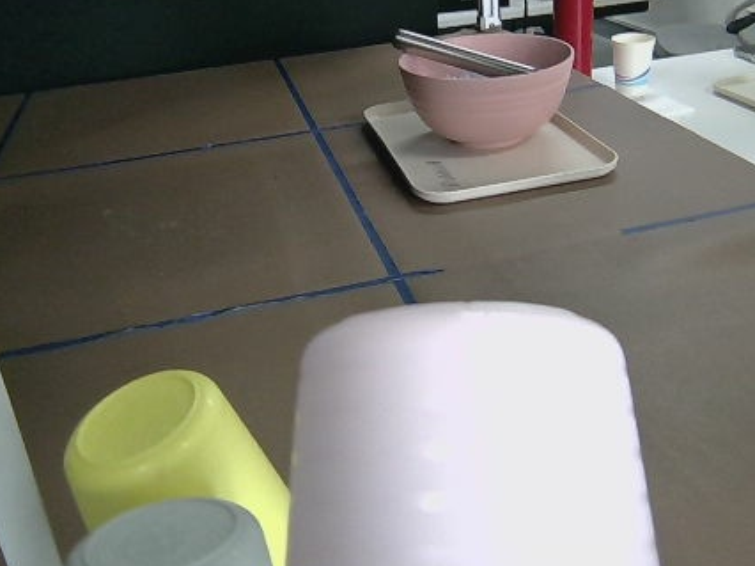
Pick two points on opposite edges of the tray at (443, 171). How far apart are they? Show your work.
True size ≈ 25.8 cm
Edges: (387, 149), (613, 168)
Size in the image = √((613 - 387)² + (168 - 149)²) = 227 px
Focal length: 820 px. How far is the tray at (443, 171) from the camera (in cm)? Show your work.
Distance from the camera = focal length × true size / size in the image = 820 × 25.8 / 227 = 93.2 cm
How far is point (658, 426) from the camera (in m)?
0.490
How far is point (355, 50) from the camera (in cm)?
141.4
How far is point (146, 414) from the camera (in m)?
0.283
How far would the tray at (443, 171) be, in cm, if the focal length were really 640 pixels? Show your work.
Distance from the camera = focal length × true size / size in the image = 640 × 25.8 / 227 = 72.7 cm
